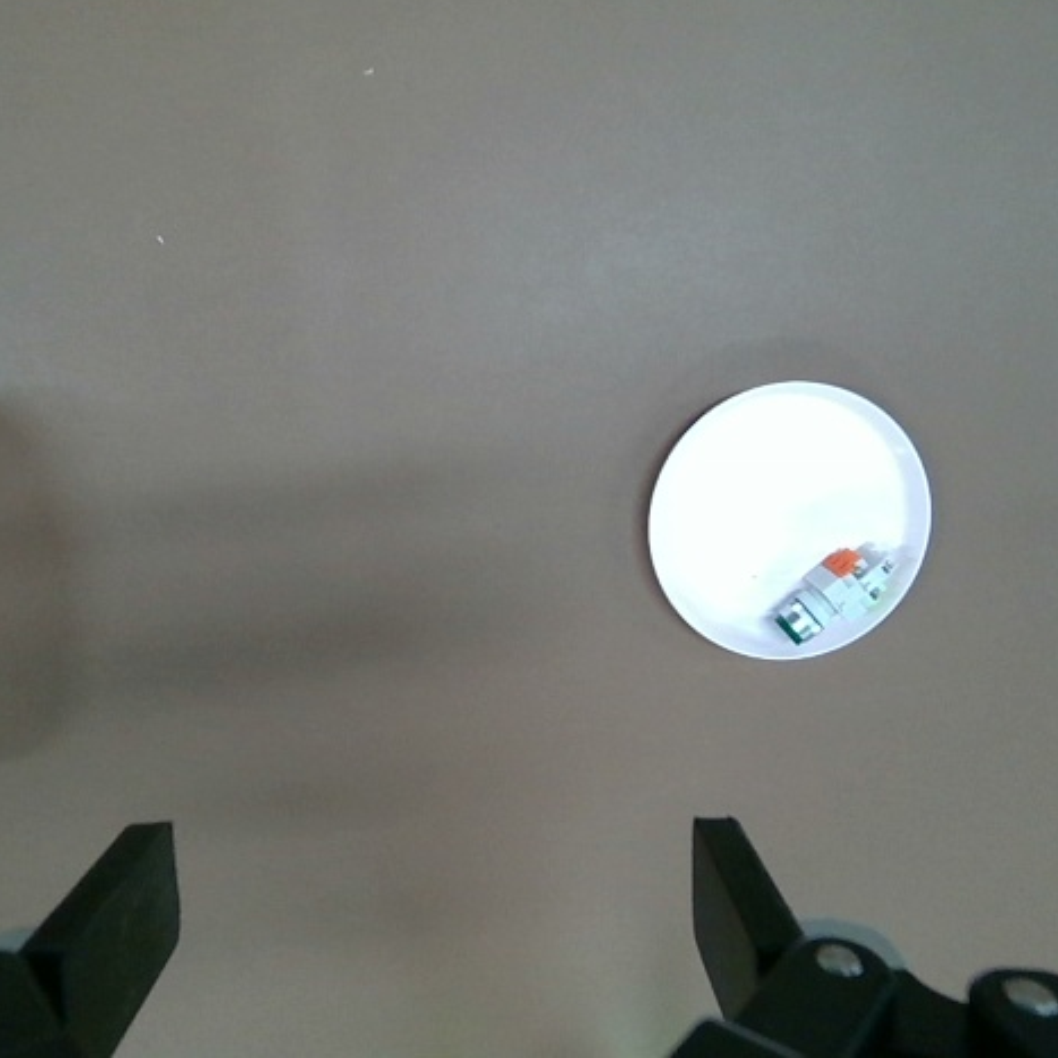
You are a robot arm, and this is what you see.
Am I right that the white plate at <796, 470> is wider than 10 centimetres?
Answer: Yep
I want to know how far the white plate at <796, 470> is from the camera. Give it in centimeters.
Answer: 57.6 centimetres
